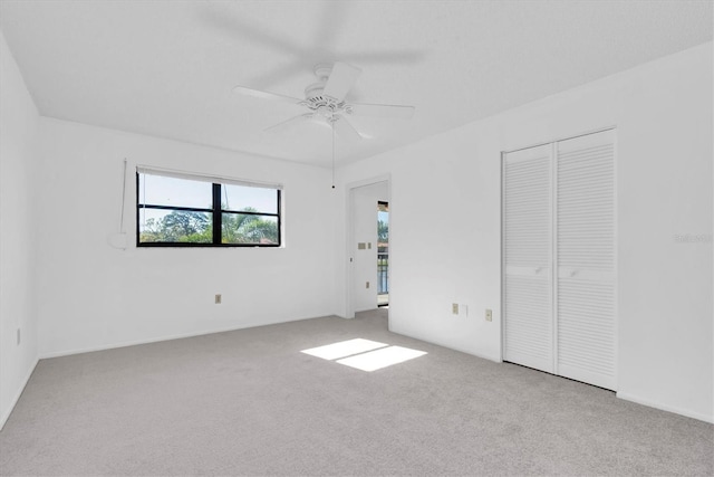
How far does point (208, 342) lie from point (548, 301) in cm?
350

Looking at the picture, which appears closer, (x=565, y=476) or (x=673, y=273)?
(x=565, y=476)

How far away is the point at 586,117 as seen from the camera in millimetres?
2824

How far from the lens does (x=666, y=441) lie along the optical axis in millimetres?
2016

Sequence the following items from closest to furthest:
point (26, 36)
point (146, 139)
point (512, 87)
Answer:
point (26, 36)
point (512, 87)
point (146, 139)

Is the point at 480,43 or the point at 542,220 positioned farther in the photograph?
the point at 542,220

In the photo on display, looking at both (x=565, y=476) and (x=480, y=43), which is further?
(x=480, y=43)

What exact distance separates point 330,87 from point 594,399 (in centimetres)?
275

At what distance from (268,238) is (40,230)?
2447 mm

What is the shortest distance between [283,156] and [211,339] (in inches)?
99.0

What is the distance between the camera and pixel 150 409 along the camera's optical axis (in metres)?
2.40

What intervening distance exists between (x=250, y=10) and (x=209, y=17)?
10.0 inches

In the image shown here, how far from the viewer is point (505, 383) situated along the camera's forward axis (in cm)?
286

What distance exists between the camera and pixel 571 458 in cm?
186

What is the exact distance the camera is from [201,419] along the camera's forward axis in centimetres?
227

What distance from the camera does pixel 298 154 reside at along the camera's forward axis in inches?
194

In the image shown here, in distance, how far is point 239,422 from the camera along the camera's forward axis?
222 centimetres

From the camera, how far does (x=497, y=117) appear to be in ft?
11.2

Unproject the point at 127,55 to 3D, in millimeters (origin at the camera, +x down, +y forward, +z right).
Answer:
(-1202, 2398, -1506)

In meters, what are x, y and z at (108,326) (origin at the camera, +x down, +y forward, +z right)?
(0.93, 3.87, -2.63)

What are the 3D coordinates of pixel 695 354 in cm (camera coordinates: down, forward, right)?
(72, 228, 211)

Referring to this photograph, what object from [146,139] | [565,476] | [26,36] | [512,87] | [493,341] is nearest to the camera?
[565,476]

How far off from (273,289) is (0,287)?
10.1 feet
